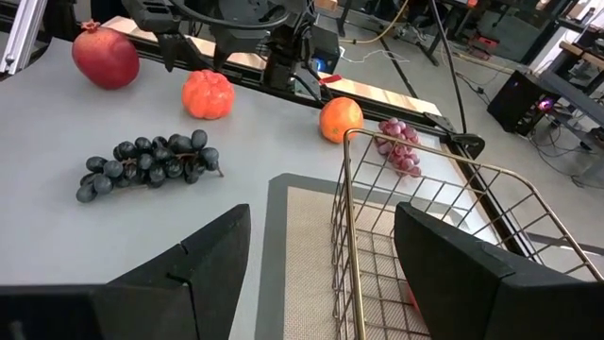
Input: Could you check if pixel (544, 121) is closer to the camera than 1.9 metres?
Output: No
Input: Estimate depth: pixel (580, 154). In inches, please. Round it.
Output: 114 inches
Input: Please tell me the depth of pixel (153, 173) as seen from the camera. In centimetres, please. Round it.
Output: 32 centimetres
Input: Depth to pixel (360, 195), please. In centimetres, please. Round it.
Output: 43 centimetres
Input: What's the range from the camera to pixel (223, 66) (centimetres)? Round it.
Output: 57 centimetres
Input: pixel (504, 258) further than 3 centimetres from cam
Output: Yes
